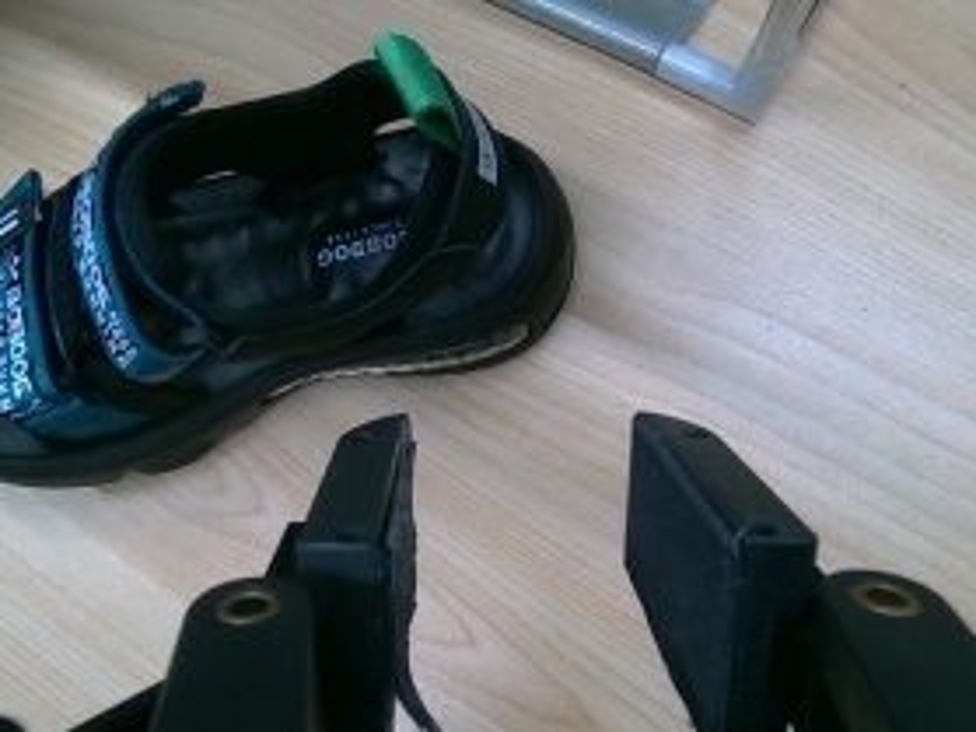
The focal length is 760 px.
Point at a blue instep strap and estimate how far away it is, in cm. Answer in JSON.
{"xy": [50, 411], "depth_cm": 18.6}
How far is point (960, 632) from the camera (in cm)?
6.5
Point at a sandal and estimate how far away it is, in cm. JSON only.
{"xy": [299, 236], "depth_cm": 21.7}
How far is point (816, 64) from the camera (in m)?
0.237
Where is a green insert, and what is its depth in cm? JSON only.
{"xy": [404, 57], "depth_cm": 14.2}
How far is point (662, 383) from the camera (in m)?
0.226
